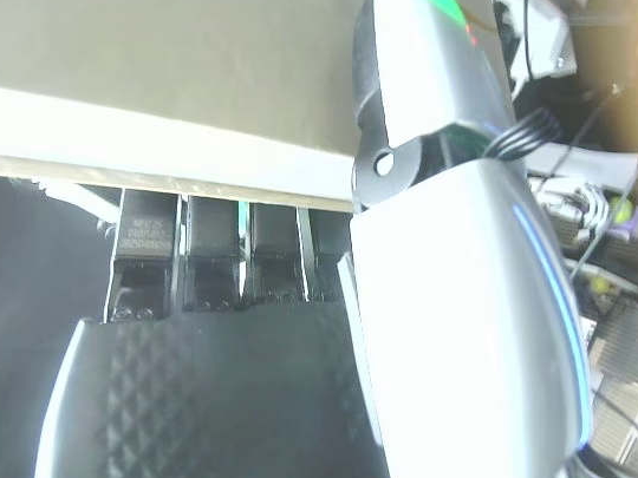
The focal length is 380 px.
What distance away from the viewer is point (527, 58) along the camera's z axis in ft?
1.892

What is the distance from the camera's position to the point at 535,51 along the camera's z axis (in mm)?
562

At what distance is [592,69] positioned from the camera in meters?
0.479

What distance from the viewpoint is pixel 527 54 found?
0.573 m

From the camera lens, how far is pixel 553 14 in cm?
51.2
